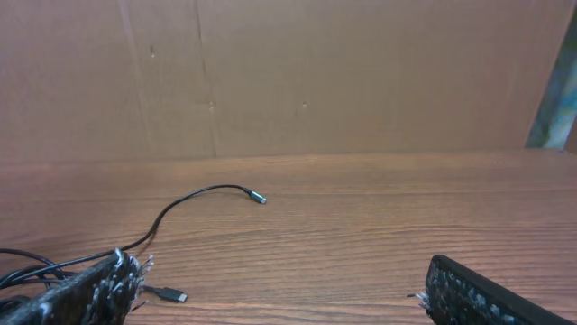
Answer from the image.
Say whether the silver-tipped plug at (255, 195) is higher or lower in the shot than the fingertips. higher
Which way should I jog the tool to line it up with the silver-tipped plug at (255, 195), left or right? left
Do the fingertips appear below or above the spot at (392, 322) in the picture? above
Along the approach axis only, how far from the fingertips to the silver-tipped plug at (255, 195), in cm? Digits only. 33.7
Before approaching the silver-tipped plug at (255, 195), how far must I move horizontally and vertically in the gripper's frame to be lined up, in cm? 5.2 left / 17.7 down
